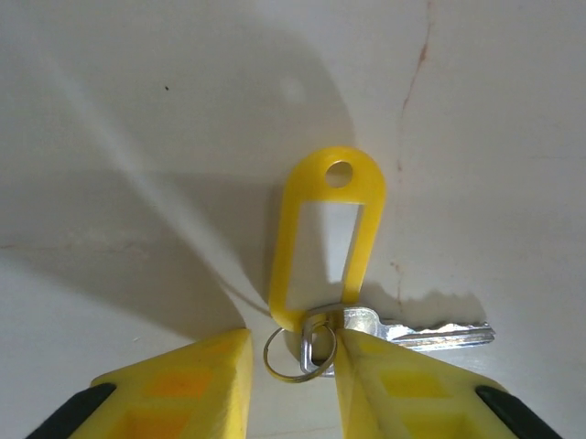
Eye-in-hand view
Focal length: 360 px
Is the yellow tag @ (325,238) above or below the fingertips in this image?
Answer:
above
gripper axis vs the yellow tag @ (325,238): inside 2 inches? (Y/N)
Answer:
Y
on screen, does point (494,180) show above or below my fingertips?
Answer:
above
